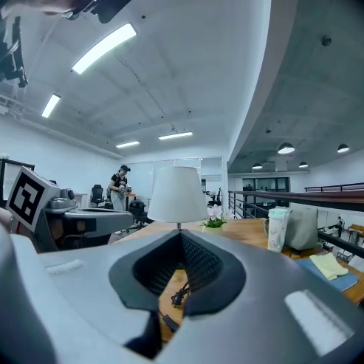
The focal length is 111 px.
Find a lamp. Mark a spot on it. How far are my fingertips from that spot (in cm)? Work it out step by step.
Where the fingertips would meet: at (173, 227), depth ≈ 10.7 cm
Lamp: at (176, 194), depth ≈ 31.2 cm
Forward = object depth − fingertip depth = 31.2 − 10.7 = 20.5 cm
Right of the fingertips ≈ -0.5 cm
Down from the fingertips ≈ 0.2 cm
Distance = √(forward² + right² + down²) = √(20.5² + (-0.5)² + 0.2²) = 20.5 cm
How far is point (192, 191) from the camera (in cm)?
32.7
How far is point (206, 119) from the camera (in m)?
3.764
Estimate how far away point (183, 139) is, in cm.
464.9
